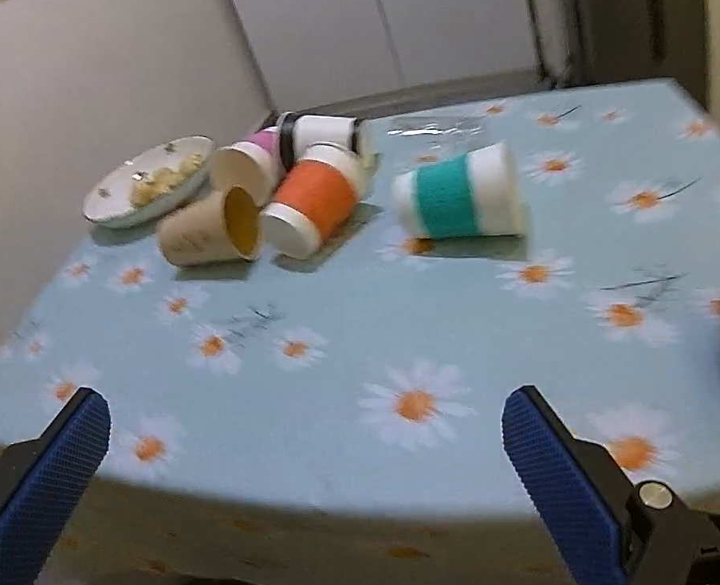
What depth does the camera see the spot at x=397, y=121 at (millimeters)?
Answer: Approximately 585 millimeters
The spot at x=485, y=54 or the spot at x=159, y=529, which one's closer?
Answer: The spot at x=159, y=529
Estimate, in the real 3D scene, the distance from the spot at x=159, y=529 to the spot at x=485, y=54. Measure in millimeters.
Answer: Approximately 1659 millimeters
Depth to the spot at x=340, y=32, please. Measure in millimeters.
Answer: Approximately 1526 millimeters
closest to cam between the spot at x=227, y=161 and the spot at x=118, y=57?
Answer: The spot at x=227, y=161
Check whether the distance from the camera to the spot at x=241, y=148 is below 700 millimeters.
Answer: Yes
